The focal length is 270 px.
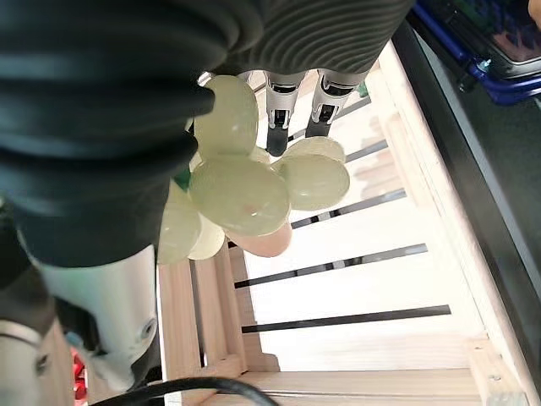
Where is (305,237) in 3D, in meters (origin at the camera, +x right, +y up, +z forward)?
(0.072, -0.031, 0.412)

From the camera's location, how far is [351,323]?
1.199 feet

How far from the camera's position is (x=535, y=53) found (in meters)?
0.261

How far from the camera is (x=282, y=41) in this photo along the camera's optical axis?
0.251ft

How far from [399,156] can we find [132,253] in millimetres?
313

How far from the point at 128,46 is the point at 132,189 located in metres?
0.025

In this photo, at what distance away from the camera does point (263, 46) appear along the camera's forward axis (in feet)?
0.259

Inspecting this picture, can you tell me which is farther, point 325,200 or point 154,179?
point 325,200

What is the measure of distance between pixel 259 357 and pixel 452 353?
26.4cm

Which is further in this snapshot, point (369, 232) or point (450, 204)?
point (369, 232)

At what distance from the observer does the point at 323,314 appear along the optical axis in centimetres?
38.8

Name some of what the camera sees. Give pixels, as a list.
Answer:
- grapes (242,190)

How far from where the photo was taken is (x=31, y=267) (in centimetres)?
10.4

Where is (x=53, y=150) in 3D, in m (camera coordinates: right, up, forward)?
(-0.035, 0.011, 0.046)

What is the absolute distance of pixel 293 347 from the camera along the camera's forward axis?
0.406 m

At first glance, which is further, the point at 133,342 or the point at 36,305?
the point at 36,305

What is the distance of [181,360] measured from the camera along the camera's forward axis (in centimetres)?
36.2

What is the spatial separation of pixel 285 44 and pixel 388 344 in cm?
36.7
